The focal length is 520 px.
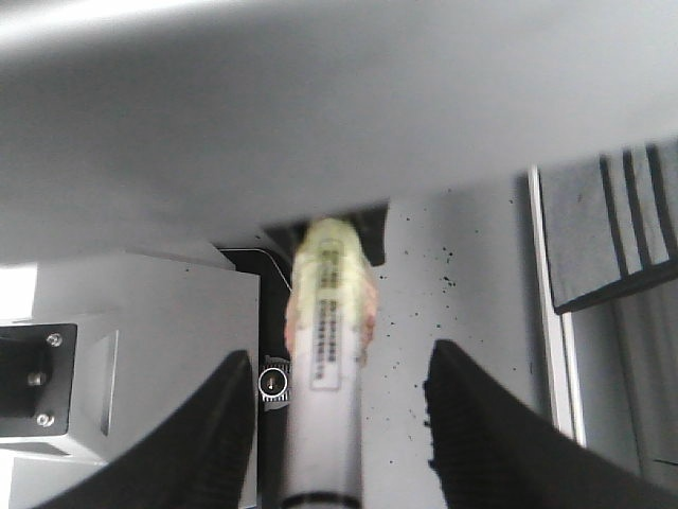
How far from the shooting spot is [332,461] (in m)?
0.09

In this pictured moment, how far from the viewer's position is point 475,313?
107.0 cm

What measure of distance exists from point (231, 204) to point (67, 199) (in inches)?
0.98

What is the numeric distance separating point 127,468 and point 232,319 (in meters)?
0.74

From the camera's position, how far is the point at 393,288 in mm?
1093

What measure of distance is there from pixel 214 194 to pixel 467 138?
0.132 feet

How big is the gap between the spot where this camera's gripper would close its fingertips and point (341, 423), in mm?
19

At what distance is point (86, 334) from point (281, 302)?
587 mm

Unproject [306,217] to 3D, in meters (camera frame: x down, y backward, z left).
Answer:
(-0.005, -0.111, 0.008)

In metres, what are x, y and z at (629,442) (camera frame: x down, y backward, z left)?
(0.372, -0.979, -0.536)

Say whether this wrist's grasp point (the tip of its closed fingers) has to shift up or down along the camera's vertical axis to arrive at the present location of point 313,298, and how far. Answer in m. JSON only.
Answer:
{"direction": "up", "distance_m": 0.019}

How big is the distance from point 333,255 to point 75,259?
0.06 metres

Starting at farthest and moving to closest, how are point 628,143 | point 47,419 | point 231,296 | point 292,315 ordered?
point 231,296 → point 47,419 → point 292,315 → point 628,143

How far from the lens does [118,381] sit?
0.52 m

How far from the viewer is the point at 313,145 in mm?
77

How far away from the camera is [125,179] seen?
7.2 centimetres

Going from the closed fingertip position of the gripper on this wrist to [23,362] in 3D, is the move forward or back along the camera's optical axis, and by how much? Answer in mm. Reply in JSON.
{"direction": "forward", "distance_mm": 213}

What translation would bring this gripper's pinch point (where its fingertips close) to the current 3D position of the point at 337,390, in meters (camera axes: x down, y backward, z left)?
(-0.003, 0.015, 0.002)

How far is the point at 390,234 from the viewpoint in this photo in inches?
44.38

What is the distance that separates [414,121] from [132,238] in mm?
62

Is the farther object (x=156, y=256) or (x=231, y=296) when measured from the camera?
(x=231, y=296)

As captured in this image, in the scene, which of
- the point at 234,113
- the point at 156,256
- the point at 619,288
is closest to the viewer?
the point at 234,113

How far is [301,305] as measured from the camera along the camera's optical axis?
0.12 meters

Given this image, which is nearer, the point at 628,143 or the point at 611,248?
the point at 628,143

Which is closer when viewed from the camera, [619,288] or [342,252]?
[342,252]

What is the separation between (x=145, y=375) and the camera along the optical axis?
1.868 feet

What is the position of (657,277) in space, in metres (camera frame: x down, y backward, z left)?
(0.028, -0.431, -0.259)
